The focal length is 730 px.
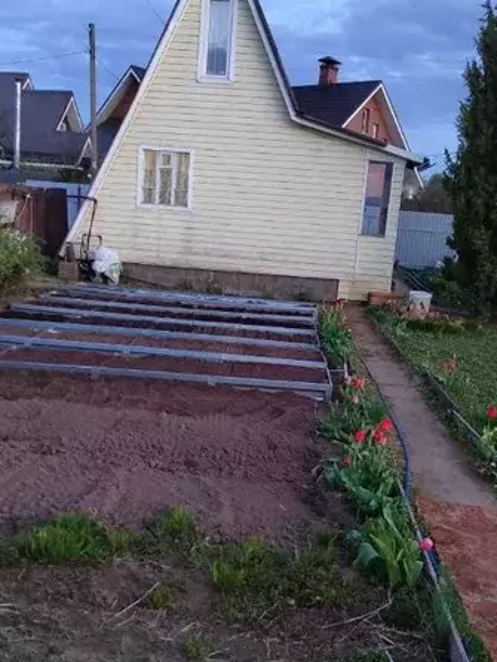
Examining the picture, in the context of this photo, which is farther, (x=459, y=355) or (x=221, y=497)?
(x=459, y=355)

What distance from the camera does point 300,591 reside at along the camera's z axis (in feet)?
11.5

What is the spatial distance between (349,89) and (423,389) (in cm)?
1760

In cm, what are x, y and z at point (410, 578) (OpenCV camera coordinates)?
(81, 124, 357)

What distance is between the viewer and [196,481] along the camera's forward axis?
15.5ft

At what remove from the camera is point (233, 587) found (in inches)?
137

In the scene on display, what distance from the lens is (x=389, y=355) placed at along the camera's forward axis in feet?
33.7

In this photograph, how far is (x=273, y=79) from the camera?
14611mm

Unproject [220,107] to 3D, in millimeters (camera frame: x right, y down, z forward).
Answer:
(-565, -4394, 14755)

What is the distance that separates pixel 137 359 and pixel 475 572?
15.8 ft

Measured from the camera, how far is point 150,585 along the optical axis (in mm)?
3496

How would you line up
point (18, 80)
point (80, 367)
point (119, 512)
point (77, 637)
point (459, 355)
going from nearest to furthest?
point (77, 637), point (119, 512), point (80, 367), point (459, 355), point (18, 80)

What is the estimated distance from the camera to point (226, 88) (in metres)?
14.7

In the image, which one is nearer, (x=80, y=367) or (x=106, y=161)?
(x=80, y=367)

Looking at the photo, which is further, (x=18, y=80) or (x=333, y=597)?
(x=18, y=80)

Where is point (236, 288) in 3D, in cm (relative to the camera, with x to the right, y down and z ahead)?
(-25, -85, 1496)

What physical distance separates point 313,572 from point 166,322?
22.2 ft

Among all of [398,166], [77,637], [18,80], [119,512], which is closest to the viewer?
[77,637]

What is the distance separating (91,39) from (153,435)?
52.4 feet

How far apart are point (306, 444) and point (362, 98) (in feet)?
62.9

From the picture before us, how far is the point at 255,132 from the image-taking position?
14730 mm

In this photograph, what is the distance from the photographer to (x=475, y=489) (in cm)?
535

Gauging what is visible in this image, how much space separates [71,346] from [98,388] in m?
1.50
